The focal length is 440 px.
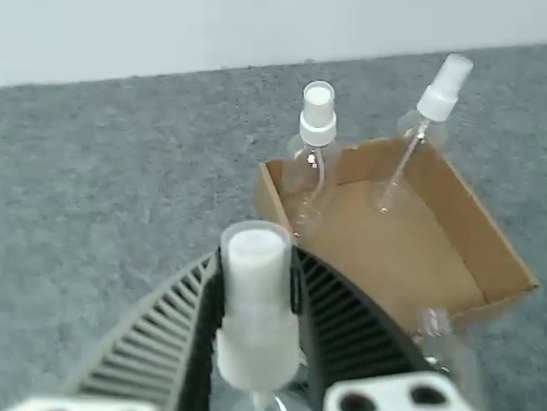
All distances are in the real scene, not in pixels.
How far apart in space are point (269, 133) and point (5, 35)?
1.029 feet

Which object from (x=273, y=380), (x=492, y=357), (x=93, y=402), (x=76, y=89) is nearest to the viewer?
(x=93, y=402)

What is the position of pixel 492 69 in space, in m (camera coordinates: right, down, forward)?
(0.288, -0.178, 0.571)

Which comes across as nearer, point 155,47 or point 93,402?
point 93,402

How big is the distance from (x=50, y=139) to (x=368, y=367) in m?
0.475

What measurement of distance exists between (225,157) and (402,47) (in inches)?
12.17

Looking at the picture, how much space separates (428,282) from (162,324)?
0.360 metres

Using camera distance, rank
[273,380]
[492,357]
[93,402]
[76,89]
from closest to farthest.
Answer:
[93,402], [273,380], [492,357], [76,89]

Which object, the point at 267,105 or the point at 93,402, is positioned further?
the point at 267,105

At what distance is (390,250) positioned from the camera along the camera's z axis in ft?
1.413

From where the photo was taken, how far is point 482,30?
0.600 metres

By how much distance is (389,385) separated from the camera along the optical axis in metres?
0.077

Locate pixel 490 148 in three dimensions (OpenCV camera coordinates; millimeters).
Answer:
(247, -64, 496)

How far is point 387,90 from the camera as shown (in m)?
0.561

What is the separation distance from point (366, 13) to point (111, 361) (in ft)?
1.853

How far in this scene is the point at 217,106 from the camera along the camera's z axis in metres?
0.516

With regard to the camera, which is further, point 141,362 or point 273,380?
point 273,380

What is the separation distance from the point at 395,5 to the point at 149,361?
1.890 ft

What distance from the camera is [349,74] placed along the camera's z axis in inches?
22.68

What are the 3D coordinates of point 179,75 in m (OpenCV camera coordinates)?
(-0.116, -0.161, 0.548)

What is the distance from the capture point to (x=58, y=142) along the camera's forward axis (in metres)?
0.471

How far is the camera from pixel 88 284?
0.388 meters

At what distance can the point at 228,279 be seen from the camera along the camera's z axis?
12.6 cm
